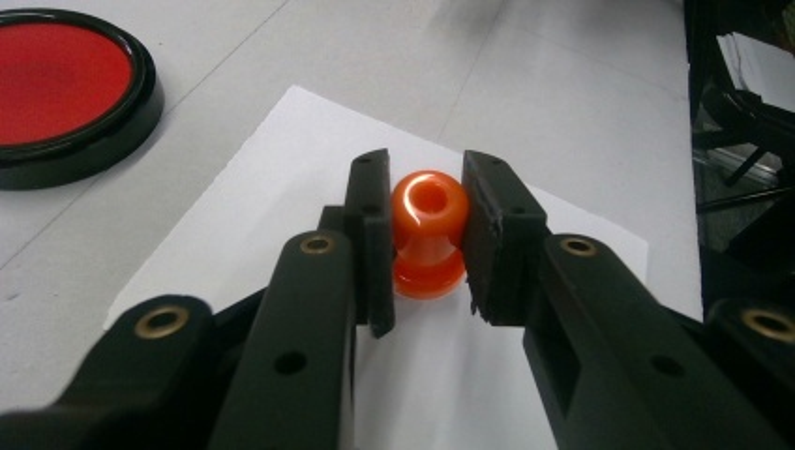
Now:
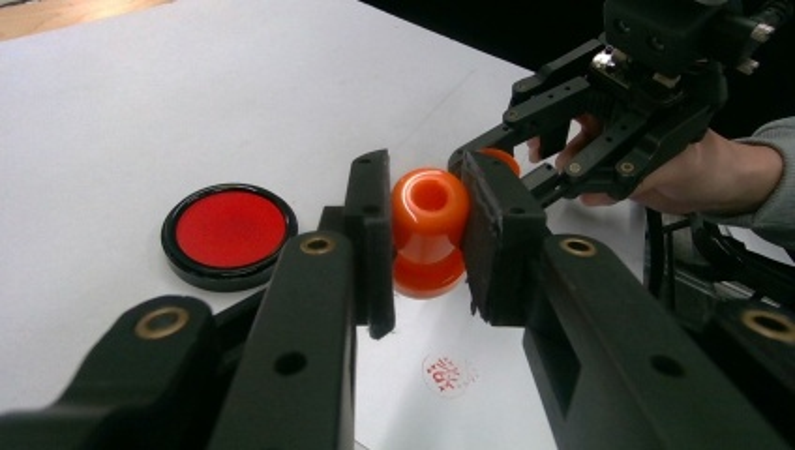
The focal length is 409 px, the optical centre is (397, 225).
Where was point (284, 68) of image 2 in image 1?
out of view
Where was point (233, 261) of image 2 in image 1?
[27, 135]
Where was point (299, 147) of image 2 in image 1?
out of view
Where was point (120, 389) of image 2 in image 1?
on the gripper
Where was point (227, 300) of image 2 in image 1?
[34, 203]
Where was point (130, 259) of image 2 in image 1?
out of view
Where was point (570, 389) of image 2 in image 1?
on the gripper
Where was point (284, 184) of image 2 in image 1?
[142, 18]
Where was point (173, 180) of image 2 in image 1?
out of view
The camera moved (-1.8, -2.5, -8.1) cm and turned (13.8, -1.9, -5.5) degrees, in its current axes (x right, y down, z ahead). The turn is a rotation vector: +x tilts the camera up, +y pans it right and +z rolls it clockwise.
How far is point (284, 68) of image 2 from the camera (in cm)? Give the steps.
In image 1: out of view, so can't triangulate
Depth by eye ≈ 36.9 cm
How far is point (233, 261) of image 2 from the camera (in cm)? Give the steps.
In image 1: (27, 135)
Lens distortion: small
Without the rotation = (27, 135) rotated by (-13.8, 1.9, 5.5) degrees = (67, 204)
Disparity in x = 67 − 233 = -166 px
Pixels from centre = 67 − 397 = -330 px
Depth = (focal length × move right − pixels from centre × move ahead) / disparity = (409 × (-1.8) − (-330) × (-8.1)) / (-166) = (-736.2 − 2673) / (-166) = -3409.2 / (-166) = 20.5 cm
